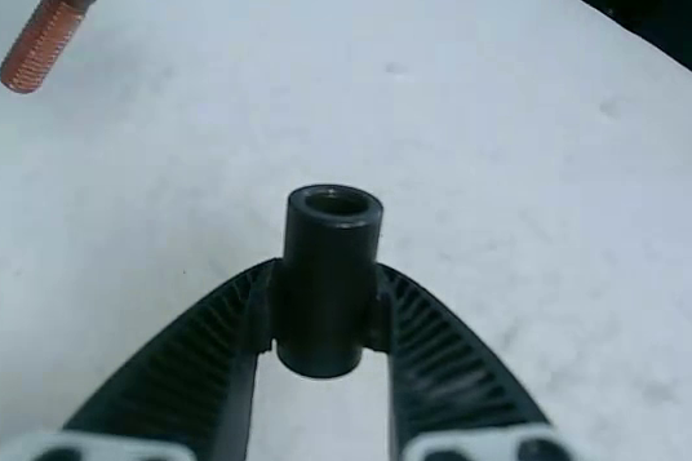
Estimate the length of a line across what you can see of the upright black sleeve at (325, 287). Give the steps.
Real size ≈ 4.1 cm
Edges: (314, 378), (338, 185)
Size in pixels = sqrt((338 - 314)^2 + (378 - 185)^2) = 194 px
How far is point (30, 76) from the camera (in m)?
0.143
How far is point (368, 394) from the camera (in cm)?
21.9
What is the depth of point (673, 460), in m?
0.227
